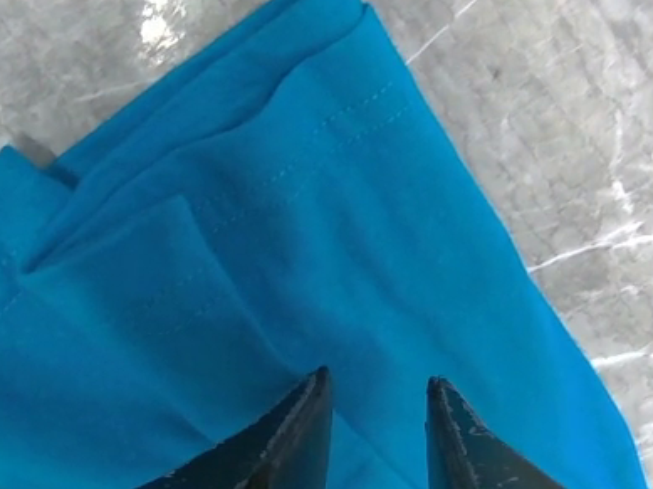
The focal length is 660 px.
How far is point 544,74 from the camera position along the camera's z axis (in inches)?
7.04

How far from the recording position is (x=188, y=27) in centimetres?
14.8

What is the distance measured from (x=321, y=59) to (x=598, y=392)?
5.52 inches

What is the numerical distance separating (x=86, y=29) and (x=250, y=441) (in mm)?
91

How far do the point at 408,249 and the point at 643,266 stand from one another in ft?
0.311

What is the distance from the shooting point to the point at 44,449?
0.153 meters

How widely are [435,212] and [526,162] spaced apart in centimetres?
3.6

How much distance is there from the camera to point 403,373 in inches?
7.21

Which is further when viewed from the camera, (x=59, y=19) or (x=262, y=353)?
(x=262, y=353)

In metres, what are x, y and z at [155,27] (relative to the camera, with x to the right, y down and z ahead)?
(-0.035, -0.045, 0.146)

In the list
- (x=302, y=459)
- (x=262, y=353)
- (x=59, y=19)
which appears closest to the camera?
(x=302, y=459)

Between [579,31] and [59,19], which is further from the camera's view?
[579,31]

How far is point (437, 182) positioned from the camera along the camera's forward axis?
6.52 inches

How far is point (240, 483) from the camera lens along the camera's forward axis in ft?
0.274

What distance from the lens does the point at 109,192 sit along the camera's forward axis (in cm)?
14.6

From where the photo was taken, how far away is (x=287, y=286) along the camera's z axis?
0.536 ft

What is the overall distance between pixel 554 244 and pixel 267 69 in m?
0.101

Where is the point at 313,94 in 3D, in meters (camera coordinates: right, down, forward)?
(-0.003, -0.033, 0.153)

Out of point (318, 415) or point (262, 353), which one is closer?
point (318, 415)

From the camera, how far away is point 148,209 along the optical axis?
0.147 metres

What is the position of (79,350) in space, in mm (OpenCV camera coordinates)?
(-54, 24, 150)

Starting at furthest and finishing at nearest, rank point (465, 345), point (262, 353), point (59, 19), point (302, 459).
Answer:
point (465, 345) > point (262, 353) > point (59, 19) > point (302, 459)

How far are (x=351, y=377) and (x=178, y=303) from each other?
0.053 meters
